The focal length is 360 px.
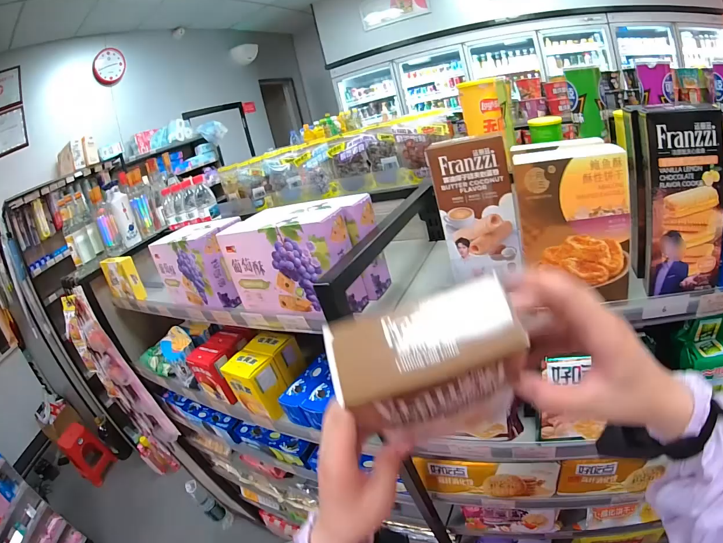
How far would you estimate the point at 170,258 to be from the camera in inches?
23.09

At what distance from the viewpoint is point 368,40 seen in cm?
288.5

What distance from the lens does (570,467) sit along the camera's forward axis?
1.301ft

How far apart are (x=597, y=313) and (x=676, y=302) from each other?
0.21 metres

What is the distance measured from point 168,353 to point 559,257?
2.548 feet

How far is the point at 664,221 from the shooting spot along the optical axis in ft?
0.81

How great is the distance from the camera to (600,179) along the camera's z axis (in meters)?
0.26

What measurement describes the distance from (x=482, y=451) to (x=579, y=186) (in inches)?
13.42

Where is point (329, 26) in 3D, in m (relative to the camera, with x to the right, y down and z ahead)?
(-0.411, -2.441, 3.010)

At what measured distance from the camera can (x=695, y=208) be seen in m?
0.22

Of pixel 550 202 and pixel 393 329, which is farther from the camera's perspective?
pixel 550 202

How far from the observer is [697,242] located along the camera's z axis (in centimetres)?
22.9

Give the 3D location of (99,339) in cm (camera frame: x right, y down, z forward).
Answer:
(-69.4, 19.6, 74.4)

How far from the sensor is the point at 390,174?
85.2cm

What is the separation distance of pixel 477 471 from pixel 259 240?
0.46m

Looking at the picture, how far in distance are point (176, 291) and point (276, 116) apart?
3.68 meters

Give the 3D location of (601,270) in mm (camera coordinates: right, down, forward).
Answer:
(232, 5, 294)

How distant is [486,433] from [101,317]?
0.96 metres

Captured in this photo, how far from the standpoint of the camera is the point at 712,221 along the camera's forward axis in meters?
0.21

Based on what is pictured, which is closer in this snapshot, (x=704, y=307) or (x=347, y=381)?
(x=347, y=381)
